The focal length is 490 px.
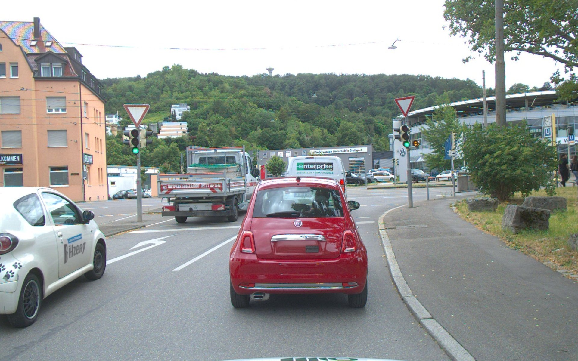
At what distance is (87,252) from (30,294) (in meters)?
1.87

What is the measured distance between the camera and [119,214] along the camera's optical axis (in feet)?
63.6

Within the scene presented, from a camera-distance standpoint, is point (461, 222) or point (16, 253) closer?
point (16, 253)

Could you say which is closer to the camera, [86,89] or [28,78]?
[28,78]

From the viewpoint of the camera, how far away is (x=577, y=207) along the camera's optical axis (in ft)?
46.8

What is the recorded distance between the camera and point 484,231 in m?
10.6

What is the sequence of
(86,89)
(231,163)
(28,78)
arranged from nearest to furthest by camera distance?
(231,163)
(28,78)
(86,89)

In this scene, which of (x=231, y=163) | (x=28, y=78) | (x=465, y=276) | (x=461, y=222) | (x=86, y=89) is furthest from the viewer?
(x=86, y=89)

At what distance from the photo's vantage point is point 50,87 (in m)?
48.1

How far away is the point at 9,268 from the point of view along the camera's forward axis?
15.6 ft

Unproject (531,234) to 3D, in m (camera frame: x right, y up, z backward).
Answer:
(4.57, -1.04, -9.34)

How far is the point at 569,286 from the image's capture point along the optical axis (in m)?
6.05

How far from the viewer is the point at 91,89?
5348 cm

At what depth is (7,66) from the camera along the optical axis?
47171 mm

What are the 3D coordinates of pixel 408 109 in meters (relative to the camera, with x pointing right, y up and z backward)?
(4.34, 2.47, -18.37)

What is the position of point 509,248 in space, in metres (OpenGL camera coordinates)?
(3.81, -1.20, -8.57)

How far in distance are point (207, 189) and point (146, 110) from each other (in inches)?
172

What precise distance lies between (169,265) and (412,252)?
4323 mm

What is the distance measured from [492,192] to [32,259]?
14.9 metres

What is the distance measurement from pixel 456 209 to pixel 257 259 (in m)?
12.1

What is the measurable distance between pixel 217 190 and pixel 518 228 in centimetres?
803

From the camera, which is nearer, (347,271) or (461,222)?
(347,271)

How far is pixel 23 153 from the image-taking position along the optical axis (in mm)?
47351
